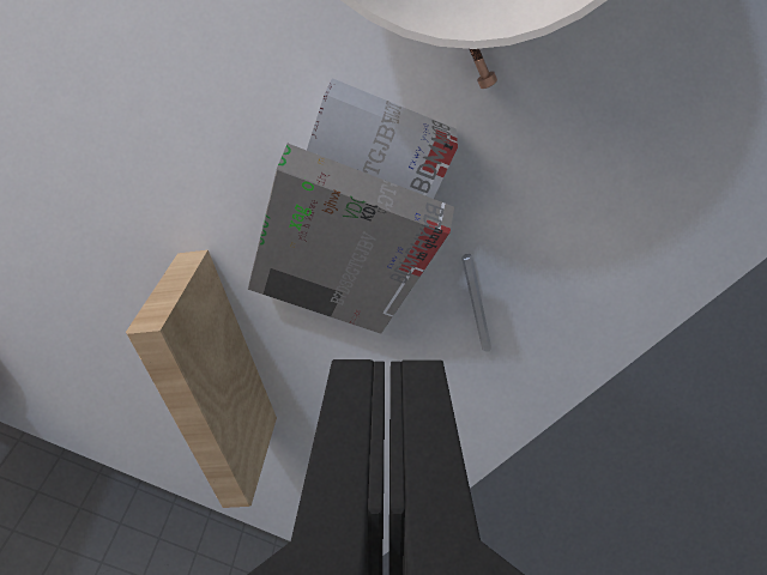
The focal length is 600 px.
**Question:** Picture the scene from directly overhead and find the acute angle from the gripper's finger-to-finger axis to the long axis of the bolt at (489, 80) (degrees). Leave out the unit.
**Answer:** 62

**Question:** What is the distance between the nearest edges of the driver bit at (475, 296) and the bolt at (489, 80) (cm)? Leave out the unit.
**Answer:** 10

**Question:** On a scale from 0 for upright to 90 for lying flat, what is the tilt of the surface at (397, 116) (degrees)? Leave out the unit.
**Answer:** 1

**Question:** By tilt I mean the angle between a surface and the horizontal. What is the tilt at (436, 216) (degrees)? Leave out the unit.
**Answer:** 70

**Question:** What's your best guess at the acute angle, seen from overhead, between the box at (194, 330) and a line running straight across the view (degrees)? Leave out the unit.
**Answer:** 80

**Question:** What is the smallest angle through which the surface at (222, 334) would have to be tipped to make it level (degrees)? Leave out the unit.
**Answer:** 90

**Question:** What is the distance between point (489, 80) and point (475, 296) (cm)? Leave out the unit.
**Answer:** 14

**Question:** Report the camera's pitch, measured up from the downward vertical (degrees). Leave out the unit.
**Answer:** 36

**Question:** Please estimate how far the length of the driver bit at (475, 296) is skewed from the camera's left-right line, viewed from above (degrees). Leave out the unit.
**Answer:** 75

